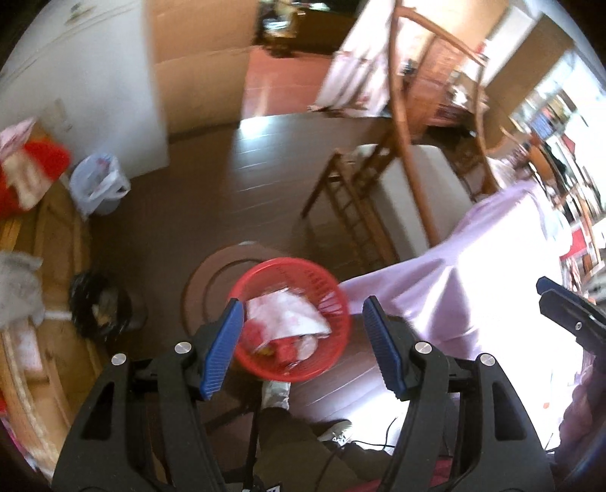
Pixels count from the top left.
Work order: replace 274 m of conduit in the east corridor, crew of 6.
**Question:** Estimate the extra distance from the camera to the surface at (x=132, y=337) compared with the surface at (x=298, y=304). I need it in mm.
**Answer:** About 282 mm

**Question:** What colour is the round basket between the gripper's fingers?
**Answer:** The round basket is red.

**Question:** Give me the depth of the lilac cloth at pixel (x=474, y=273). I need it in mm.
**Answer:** About 241 mm

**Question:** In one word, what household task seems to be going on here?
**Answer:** Tidying

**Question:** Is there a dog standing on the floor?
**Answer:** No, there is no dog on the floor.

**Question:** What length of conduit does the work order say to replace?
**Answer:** 274 m

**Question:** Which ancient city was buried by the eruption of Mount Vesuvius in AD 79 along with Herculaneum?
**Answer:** Pompeii was buried along with Herculaneum.

